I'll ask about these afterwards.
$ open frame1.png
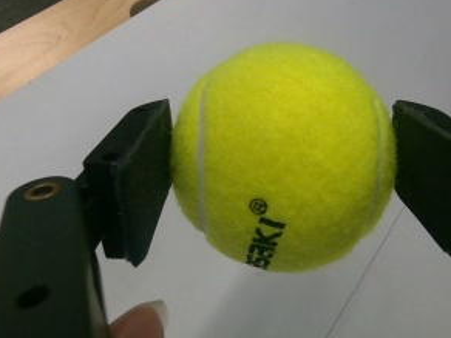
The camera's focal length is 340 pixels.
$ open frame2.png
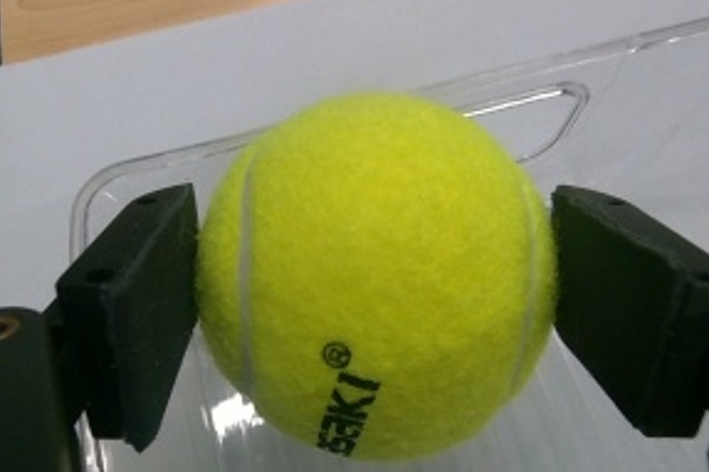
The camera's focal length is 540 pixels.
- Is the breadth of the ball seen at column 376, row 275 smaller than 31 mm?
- Nope.
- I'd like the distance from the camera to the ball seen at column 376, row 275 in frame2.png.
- Around 83 mm.
